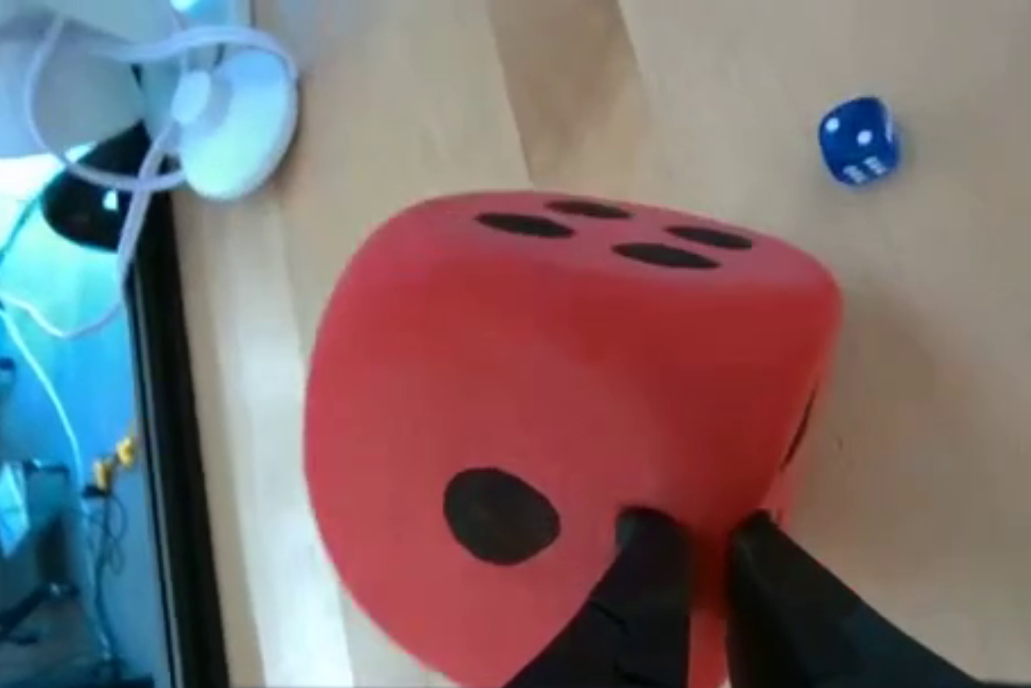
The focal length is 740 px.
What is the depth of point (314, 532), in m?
0.287
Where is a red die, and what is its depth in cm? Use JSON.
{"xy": [573, 344], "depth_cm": 10.2}
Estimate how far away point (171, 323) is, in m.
0.366
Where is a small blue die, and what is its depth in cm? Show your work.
Position in the image: (857, 135)
Opposite edges: (846, 103), (872, 181)
Apparent size = sqrt((872 - 846)**2 + (181 - 103)**2) = 82 px
Actual size ~ 1.8 cm
Distance = focal length * actual size / apparent size = 740 * 1.8 / 82 = 16.2 cm
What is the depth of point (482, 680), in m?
0.127
